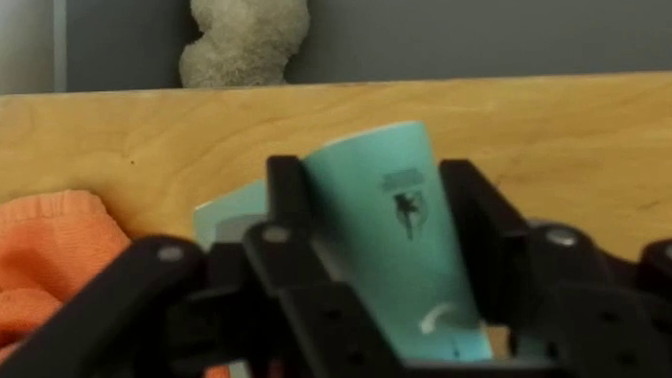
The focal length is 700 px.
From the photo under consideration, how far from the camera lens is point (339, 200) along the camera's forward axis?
161mm

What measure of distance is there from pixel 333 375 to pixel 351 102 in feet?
0.630

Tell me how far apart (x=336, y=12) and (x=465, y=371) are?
1.479 ft

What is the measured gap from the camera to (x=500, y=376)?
0.100 metres

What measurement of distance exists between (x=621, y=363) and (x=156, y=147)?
0.838 ft

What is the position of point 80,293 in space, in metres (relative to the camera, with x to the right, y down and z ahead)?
(-0.040, 0.016, 0.106)

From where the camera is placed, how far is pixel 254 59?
49.1cm

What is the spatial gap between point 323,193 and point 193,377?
0.187ft

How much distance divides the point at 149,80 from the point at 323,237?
1.267 ft

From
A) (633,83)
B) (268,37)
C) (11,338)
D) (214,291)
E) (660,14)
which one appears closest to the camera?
(214,291)

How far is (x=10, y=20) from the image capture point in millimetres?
506

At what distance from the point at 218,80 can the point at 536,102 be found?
301mm

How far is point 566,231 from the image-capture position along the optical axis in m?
0.135

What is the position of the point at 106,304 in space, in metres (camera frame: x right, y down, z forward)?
(-0.034, 0.017, 0.103)

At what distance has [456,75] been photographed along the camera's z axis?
0.489 metres

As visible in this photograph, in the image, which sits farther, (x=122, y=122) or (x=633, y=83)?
(x=122, y=122)

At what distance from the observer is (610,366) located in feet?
0.308

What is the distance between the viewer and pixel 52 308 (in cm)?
31.5

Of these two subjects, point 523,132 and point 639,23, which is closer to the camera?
point 523,132

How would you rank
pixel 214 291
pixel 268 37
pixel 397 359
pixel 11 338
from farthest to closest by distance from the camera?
pixel 268 37, pixel 11 338, pixel 214 291, pixel 397 359

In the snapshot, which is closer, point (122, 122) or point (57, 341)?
point (57, 341)

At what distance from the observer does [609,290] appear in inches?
4.38

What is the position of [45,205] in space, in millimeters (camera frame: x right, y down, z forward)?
(-150, 9, 349)
